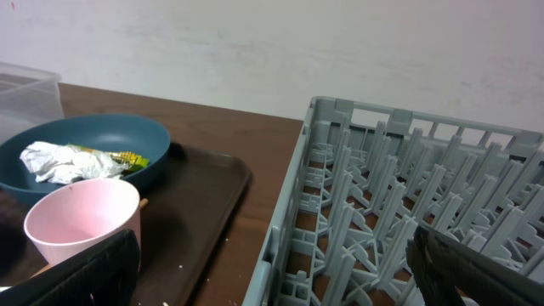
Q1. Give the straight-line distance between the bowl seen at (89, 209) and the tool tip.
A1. 8.7 inches

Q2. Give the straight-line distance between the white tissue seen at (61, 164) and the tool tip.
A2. 14.3 inches

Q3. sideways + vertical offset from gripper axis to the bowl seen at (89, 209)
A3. left by 6.4 inches, then down by 3.0 inches

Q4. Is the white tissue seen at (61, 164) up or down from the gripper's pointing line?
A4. down

